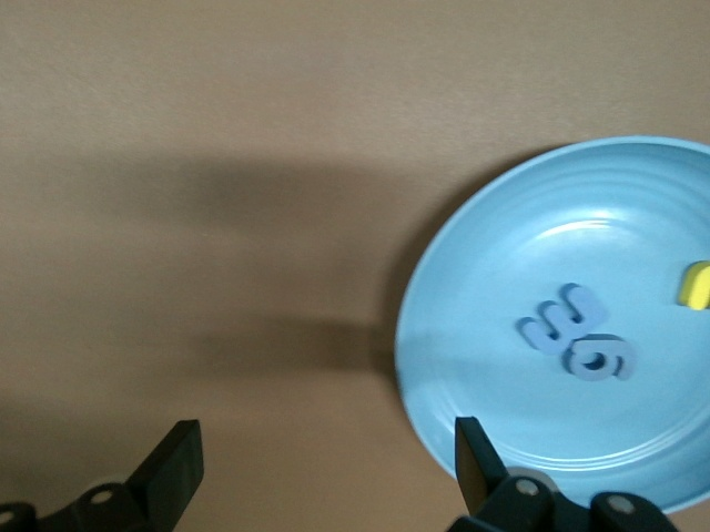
(1) How much reach is still needed along the approach axis to get level with the blue plate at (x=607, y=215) in millimetres? Digits only.
Solution: 51
(2) How far apart sideways are the gripper tips and the blue plate, and in what direction in millimetres? Digits only. Positive means right.
Solution: +133
